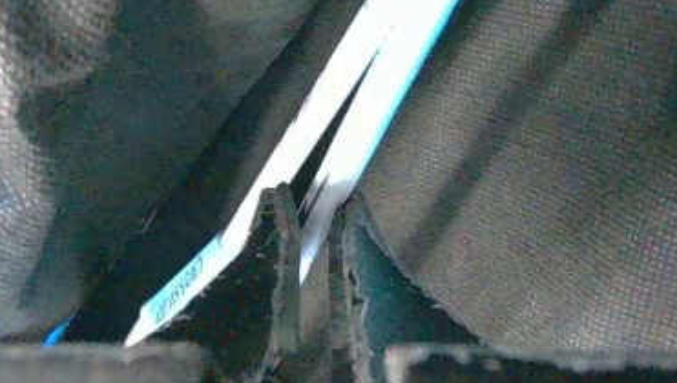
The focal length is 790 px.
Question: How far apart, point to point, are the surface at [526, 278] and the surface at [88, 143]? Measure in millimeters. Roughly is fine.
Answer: Approximately 104 millimeters.

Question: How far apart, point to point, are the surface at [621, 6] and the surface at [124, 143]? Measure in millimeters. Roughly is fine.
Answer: Approximately 94 millimeters.

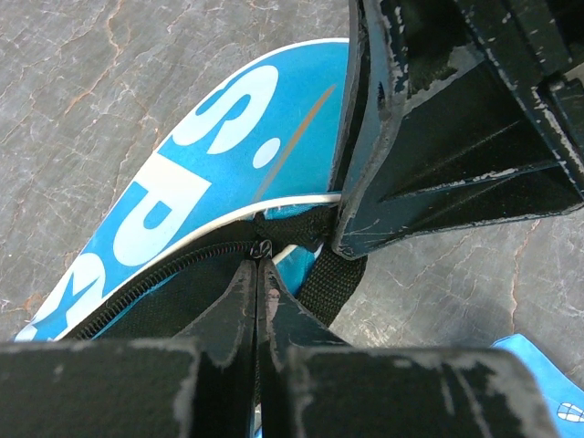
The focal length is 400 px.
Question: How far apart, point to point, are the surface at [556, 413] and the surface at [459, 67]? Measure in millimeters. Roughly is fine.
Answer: Approximately 286 millimeters.

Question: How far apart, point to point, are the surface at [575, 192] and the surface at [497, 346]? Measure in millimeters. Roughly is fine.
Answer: Approximately 172 millimeters.

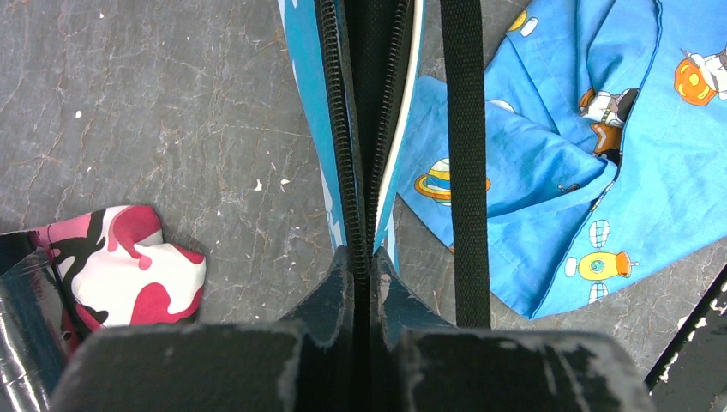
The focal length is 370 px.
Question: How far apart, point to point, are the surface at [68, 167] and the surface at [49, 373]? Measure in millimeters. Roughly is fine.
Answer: Approximately 193 millimeters.

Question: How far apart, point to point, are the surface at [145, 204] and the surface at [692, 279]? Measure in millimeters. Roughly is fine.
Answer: Approximately 468 millimeters.

